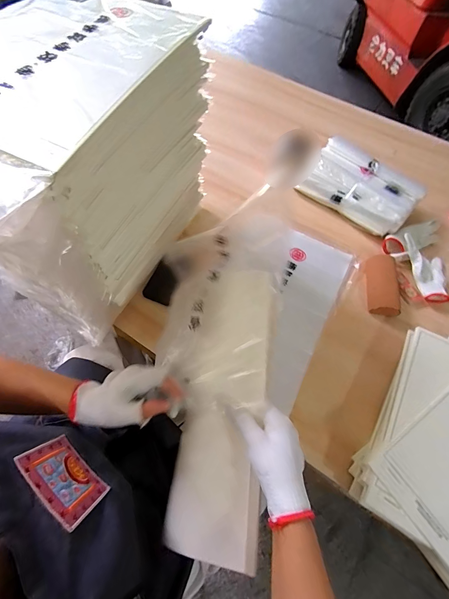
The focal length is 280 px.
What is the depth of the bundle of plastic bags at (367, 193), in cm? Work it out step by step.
Opposite edges: (316, 163), (407, 218)
True size: about 29.7 cm
Size in the image = sqrt((407 - 316)^2 + (218 - 163)^2) = 106 px
Depth = focal length * true size / size in the image = 280 * 29.7 / 106 = 78.5 cm
